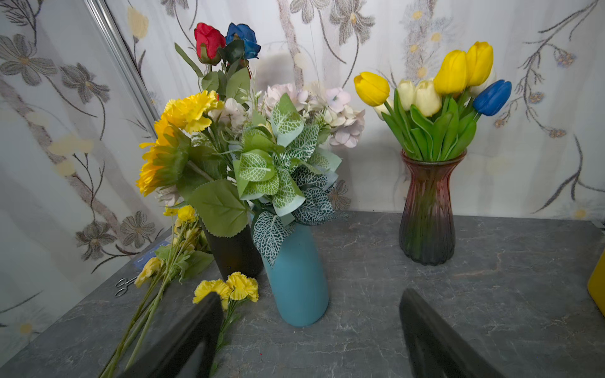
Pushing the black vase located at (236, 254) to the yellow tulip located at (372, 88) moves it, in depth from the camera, closer
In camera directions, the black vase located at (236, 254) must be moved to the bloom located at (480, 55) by 35.0 centimetres right, 27.5 centimetres up and 17.6 centimetres back.
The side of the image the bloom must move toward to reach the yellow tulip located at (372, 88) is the left.
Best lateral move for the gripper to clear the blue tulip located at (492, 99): left.
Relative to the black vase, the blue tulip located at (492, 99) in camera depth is closer.
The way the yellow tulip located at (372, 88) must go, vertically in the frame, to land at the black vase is down.
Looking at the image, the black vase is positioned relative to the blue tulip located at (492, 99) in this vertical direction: down.
